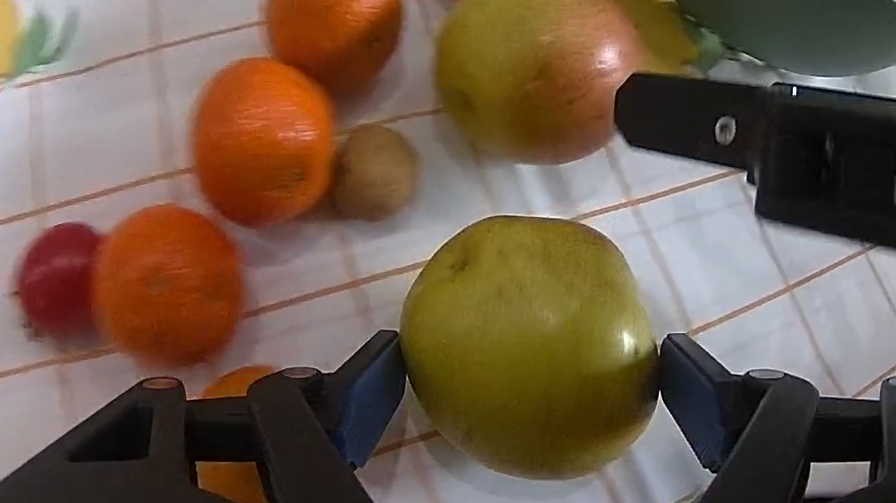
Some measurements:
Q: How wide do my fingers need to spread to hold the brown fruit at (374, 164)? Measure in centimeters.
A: Approximately 2.3 centimeters.
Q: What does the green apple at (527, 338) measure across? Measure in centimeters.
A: It's about 5.4 centimeters across.
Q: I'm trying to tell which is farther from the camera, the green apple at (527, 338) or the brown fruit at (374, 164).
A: The brown fruit is deeper.
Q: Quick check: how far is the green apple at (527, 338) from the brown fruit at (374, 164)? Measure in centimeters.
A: It comes to 8.0 centimeters.
